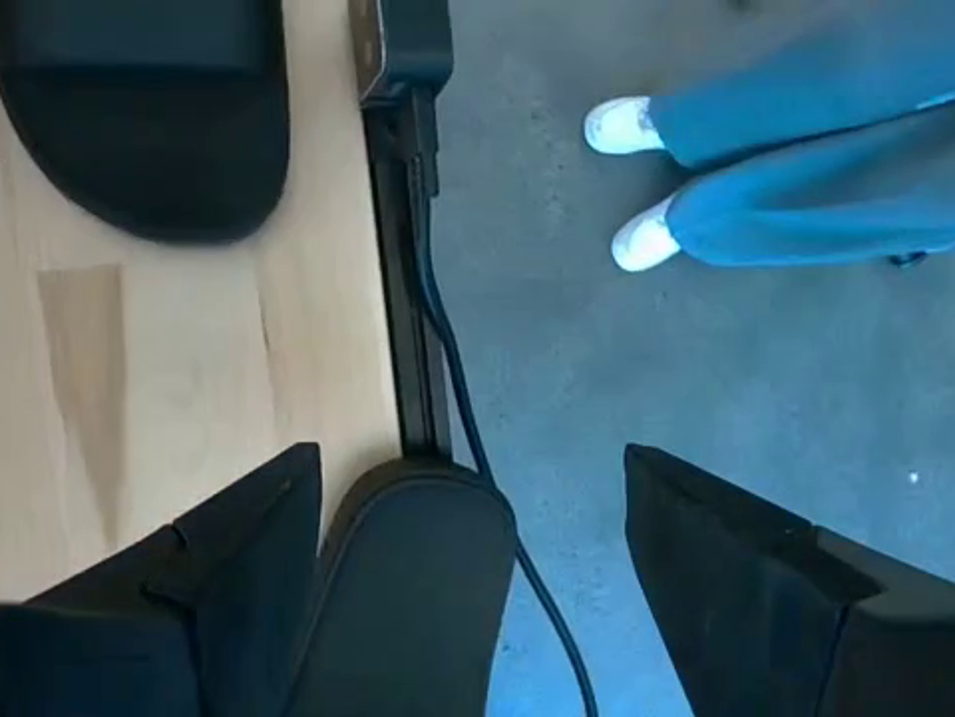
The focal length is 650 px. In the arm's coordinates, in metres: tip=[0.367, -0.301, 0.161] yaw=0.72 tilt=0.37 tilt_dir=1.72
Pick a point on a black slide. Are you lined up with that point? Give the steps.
Black slide: at (144, 80)
Going straight down, the gripper lands at: (368, 394)
Gap right in the picture ≈ -0.083 m
Gap up in the picture ≈ 0.115 m
Picture right, in the arm's axes = (cos(yaw), sin(yaw)) = (cos(0.72), sin(0.72)) = (0.752, 0.659)
Picture up, in the arm's axes = (-sin(yaw), cos(yaw)) = (-0.659, 0.752)
Move = gap right * picture right + gap up * picture up = -0.083 * (0.752, 0.659) + 0.115 * (-0.659, 0.752) = (-0.138, 0.032) m
New position = tip + move = (0.367, -0.301) + (-0.138, 0.032) = (0.229, -0.269) m
Length of the move = sqrt((-0.138)^2 + 0.032^2) = 0.142 m
Lined up (within 0.02 m)? 0.142 >= 0.02, so no
